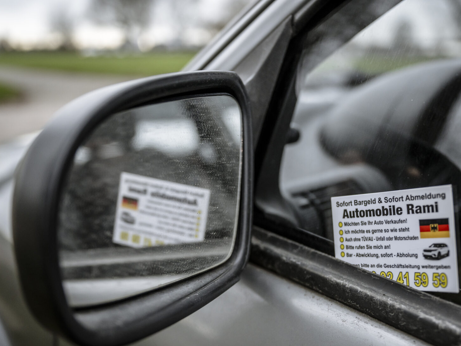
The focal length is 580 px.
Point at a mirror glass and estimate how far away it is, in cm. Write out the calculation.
Position in the image: (150, 199)
Endpoints: (68, 300), (233, 98)
Span in pixels = √((233 − 68)² + (300 − 98)²) = 261 px
Physical span ≈ 19.2 cm
Distance from the camera = focal length × physical span ÷ span in pixels = 580 × 19.2 ÷ 261 = 42.7 cm
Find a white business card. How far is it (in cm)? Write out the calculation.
Position in the image: (400, 235)
Endpoints: (333, 214), (456, 254)
Span in pixels = √((456 − 333)² + (254 − 214)²) = 129 px
Physical span ≈ 8.4 cm
Distance from the camera = focal length × physical span ÷ span in pixels = 580 × 8.4 ÷ 129 = 37.8 cm
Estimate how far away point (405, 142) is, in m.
0.405
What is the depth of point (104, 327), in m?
0.326
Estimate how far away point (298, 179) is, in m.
0.530
